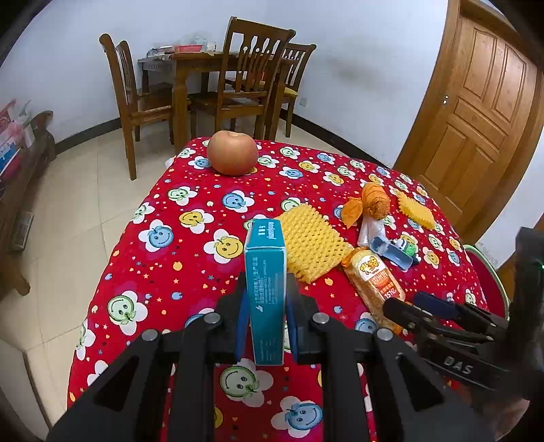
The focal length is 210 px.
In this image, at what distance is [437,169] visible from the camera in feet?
4.325

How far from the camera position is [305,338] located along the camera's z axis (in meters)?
0.069

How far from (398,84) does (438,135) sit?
0.535 meters

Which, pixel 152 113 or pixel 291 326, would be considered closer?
pixel 291 326

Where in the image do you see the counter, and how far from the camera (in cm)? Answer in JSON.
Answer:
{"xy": [163, 272], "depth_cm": 17.1}

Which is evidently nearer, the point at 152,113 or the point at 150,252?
the point at 150,252

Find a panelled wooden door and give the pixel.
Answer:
(476, 112)

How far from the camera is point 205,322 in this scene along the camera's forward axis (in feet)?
0.234

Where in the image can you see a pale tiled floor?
(68, 211)

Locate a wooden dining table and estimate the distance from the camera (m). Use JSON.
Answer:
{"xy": [204, 60], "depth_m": 0.754}

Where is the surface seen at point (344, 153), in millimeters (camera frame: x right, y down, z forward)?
(704, -671, 1788)

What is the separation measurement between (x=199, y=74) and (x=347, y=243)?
7.848 ft

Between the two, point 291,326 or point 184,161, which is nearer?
point 291,326

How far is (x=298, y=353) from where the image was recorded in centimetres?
6.3

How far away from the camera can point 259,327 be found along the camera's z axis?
3.93 inches

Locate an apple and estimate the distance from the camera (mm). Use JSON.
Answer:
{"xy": [232, 152], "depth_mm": 268}

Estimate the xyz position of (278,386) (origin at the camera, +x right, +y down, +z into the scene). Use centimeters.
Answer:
(0.7, 11.9, 12.1)

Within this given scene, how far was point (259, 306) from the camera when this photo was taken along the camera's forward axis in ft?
0.313

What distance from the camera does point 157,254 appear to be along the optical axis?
182 millimetres

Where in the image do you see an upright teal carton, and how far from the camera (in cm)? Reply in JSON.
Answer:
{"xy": [266, 272], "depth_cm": 9.0}

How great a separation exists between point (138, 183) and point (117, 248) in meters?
1.167

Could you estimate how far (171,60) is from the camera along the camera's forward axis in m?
0.678

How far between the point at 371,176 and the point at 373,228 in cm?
20.3
